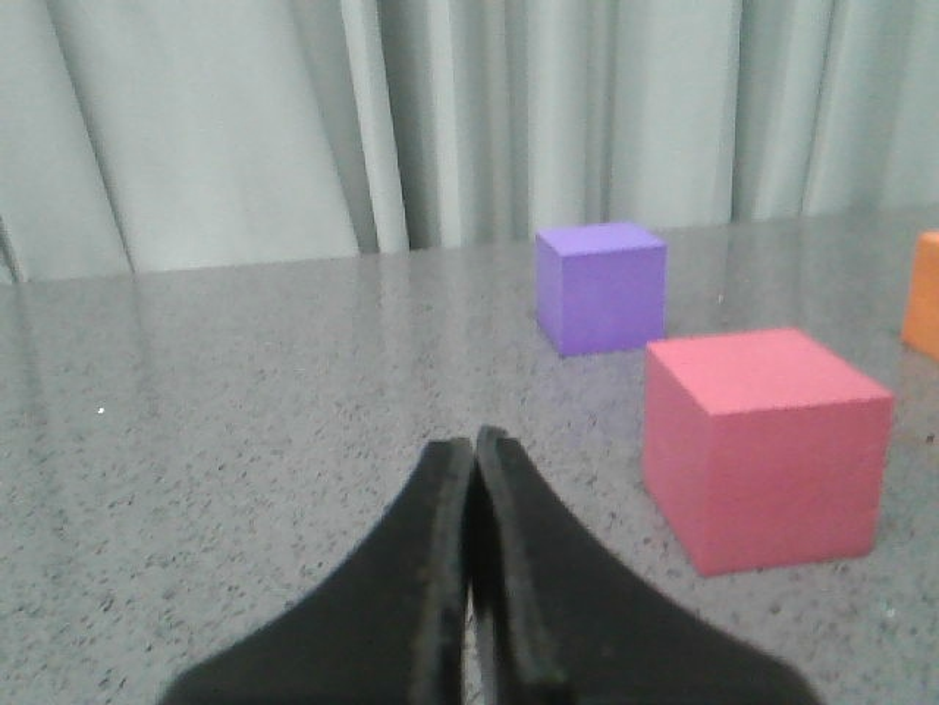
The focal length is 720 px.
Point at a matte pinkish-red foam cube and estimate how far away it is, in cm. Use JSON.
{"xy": [768, 432], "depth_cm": 22.4}
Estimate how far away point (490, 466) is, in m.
0.108
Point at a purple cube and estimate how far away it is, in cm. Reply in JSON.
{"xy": [602, 272], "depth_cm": 39.8}
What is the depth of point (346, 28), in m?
0.596
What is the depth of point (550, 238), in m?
0.427
